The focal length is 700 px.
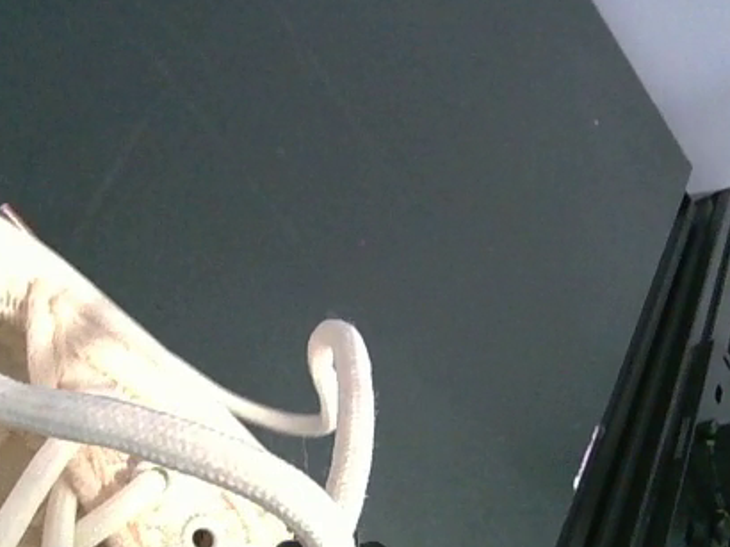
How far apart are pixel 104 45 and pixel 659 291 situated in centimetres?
37.1

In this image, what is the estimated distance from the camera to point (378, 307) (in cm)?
26.2

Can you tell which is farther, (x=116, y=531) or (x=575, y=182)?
(x=575, y=182)

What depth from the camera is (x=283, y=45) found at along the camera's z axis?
279 millimetres

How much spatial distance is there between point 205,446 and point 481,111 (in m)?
0.315

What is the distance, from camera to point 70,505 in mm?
114

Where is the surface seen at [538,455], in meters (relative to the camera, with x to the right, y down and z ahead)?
(0.074, 0.078, 0.298)

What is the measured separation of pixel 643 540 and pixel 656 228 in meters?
0.221

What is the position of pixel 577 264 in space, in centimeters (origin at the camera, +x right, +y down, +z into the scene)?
(11.3, -0.4, 38.2)

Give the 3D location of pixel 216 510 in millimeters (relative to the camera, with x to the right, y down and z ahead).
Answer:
(-29, 47, 134)

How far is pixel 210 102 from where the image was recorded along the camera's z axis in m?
0.241

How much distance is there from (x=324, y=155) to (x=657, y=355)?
0.251m

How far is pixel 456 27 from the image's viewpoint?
0.380 metres

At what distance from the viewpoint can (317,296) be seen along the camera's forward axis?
0.797 ft

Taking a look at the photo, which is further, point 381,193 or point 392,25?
point 392,25

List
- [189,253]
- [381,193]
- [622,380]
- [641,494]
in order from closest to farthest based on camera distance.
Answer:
[189,253], [381,193], [641,494], [622,380]

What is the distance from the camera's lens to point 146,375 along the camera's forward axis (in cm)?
13.9

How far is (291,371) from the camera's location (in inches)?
8.78

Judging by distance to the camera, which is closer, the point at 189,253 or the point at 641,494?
the point at 189,253

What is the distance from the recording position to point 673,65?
580mm

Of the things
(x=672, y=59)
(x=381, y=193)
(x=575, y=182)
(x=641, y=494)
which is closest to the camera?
(x=381, y=193)

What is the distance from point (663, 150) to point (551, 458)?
31.5cm

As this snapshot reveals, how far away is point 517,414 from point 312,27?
0.596ft
